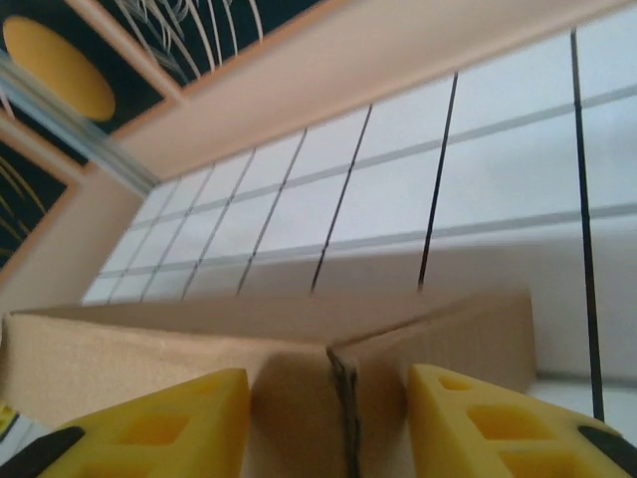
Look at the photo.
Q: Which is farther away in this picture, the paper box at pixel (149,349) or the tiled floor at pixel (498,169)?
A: the tiled floor
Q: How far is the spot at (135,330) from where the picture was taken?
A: 13.4 cm
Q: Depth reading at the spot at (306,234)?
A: 38.8 cm
